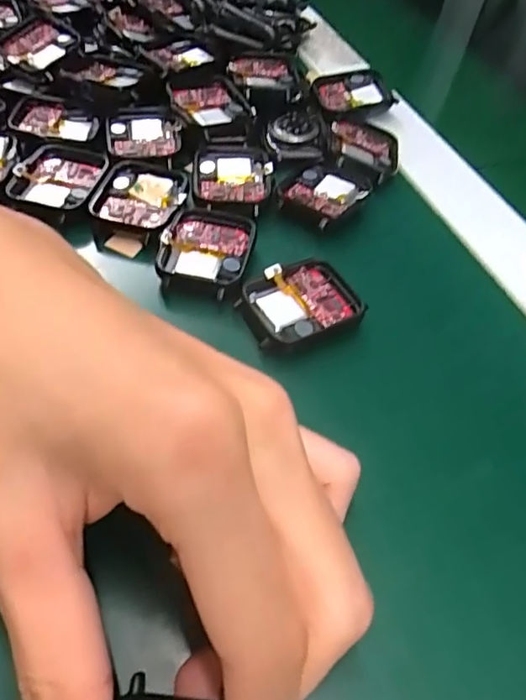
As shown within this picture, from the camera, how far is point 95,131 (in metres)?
0.279

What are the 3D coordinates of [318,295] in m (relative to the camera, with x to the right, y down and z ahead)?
(0.022, -0.022, 0.224)

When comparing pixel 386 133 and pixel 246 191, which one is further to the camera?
pixel 386 133

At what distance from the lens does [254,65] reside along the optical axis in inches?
12.44

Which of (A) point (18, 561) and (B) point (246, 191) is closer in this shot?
(A) point (18, 561)

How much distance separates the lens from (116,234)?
0.239m

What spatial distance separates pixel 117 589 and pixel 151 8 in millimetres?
326

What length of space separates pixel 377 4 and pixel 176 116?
4.660ft

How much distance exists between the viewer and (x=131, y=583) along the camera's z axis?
0.168 meters

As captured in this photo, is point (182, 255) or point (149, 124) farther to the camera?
point (149, 124)

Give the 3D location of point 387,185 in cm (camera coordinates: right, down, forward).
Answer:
(6.3, -8.3, 27.8)

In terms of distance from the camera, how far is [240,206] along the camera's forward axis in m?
0.251

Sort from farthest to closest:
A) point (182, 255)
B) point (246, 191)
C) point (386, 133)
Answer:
point (386, 133) → point (246, 191) → point (182, 255)

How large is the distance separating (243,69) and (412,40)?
145.1 centimetres

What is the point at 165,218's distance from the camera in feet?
0.794

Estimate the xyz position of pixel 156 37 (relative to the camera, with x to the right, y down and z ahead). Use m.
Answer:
(-0.063, -0.185, 0.326)

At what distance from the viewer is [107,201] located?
246mm

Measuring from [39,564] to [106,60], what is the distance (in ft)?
0.924

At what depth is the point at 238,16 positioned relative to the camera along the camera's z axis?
1.029 feet

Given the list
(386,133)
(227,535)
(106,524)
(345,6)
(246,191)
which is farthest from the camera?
(345,6)

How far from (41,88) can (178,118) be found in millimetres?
76

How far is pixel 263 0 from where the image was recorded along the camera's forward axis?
356 mm

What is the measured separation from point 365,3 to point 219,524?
1.629 metres
